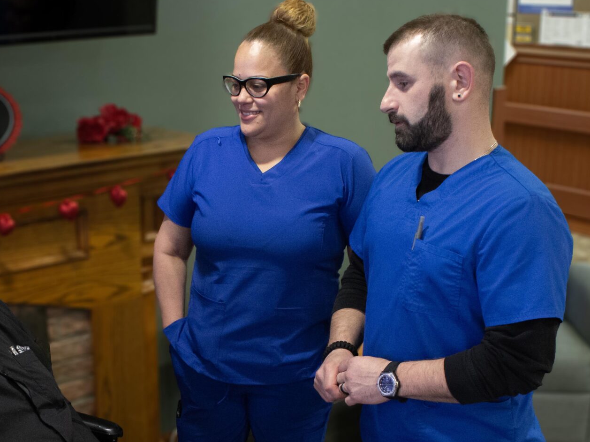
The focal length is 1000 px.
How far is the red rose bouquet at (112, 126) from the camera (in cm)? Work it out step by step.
Edge pixels: (77, 125), (141, 122)
Actual span ≈ 18.0 cm
Span in the image = √((141 − 77)² + (125 − 122)²) = 64 px
Depth = focal length × actual span ÷ span in the image = 1000 × 18.0 ÷ 64 = 281.2 cm
